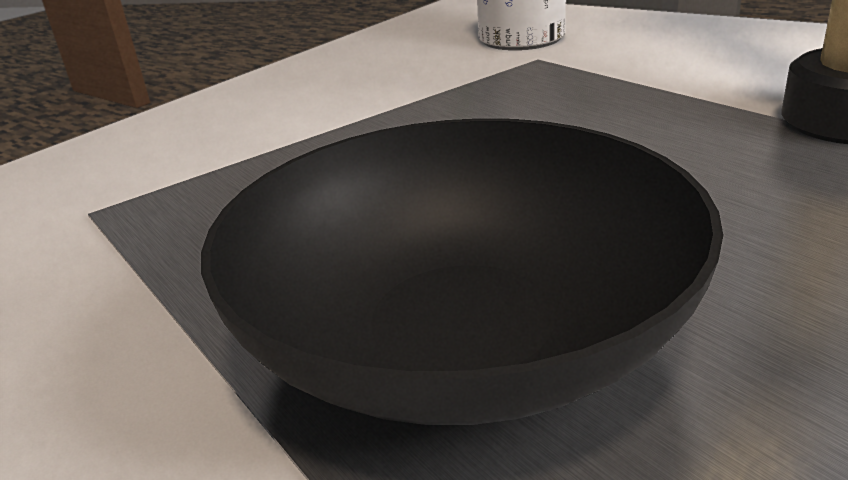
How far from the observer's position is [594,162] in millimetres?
301

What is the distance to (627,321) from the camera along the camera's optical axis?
0.813 feet

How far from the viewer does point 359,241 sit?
0.310 m

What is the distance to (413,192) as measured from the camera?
1.066 ft

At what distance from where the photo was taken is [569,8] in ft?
2.288

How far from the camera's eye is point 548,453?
0.708 ft

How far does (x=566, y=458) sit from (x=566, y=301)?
0.244 ft

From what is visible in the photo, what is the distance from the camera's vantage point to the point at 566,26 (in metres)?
0.641

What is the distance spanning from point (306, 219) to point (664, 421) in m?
0.162

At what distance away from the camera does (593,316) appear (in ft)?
0.863

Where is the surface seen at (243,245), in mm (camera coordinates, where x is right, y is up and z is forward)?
(-68, -2, 269)

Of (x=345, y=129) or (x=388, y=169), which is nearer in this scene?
(x=388, y=169)

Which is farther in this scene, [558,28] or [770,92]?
[558,28]

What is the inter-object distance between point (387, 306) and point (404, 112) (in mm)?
229

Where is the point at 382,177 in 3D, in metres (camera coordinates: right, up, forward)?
(-0.019, 0.028, 0.323)

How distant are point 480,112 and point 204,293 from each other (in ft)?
0.767
